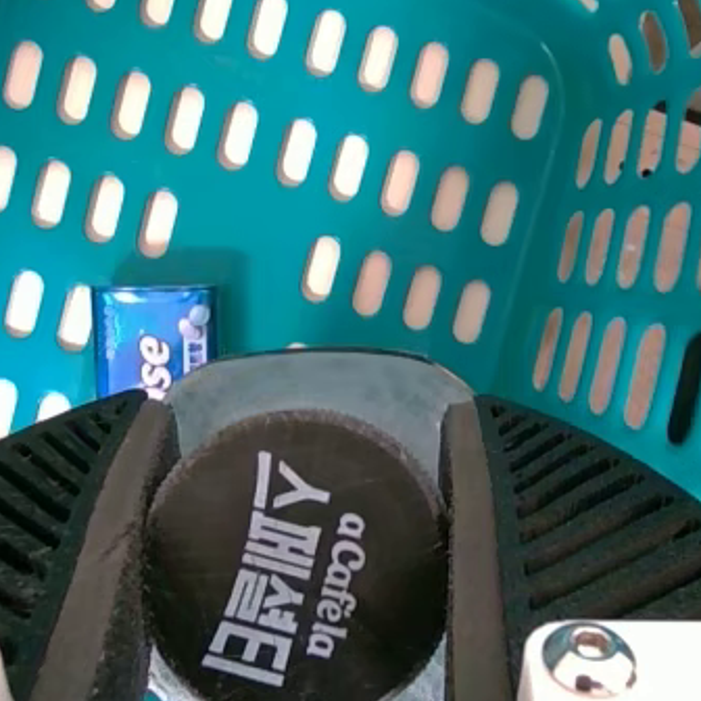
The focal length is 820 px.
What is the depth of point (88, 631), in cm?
7.8
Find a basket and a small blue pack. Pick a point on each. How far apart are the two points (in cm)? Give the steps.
Basket: pixel (641, 140), depth: about 22.6 cm
Small blue pack: pixel (153, 332), depth: about 25.0 cm
Offset in the image plane: about 15.2 cm
Depth offset = 25.0 - 22.6 = 2.4 cm
Distance = sqrt(offset in the image plane^2 + depth offset^2) = sqrt(15.2^2 + 2.4^2) = 15.4 cm
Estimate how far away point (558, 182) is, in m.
0.272
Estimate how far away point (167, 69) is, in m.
0.266
